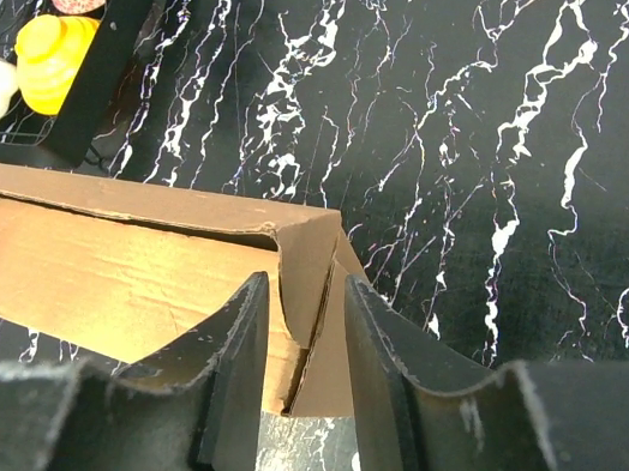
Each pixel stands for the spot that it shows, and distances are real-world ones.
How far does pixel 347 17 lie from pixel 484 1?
123 mm

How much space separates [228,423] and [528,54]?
0.39 metres

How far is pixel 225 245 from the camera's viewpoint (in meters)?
0.20

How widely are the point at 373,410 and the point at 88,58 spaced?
1.568 ft

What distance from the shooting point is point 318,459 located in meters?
0.33

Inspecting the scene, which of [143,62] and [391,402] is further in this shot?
[143,62]

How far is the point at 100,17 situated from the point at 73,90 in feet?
0.58

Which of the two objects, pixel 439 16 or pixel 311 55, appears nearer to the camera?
pixel 439 16

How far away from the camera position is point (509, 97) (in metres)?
0.36

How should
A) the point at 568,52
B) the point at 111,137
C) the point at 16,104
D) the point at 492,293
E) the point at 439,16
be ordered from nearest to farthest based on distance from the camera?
1. the point at 492,293
2. the point at 568,52
3. the point at 439,16
4. the point at 111,137
5. the point at 16,104

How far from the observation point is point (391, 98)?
39.9cm

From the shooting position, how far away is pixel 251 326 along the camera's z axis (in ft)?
0.34

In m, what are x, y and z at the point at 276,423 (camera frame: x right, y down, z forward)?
(-0.028, 0.140, 0.353)

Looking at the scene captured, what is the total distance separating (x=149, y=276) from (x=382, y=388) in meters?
0.16

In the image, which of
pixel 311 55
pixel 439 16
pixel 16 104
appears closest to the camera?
pixel 439 16

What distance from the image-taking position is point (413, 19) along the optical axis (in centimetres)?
41.6

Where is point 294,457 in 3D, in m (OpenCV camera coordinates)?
(-0.014, 0.158, 0.338)

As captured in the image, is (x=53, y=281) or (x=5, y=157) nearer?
(x=53, y=281)

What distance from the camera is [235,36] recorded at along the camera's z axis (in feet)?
1.57

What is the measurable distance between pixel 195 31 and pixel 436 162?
0.31m

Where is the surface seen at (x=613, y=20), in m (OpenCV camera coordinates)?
(0.231, -0.166, 0.356)

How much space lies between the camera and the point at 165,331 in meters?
0.20

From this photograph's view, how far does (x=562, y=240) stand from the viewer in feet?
1.06
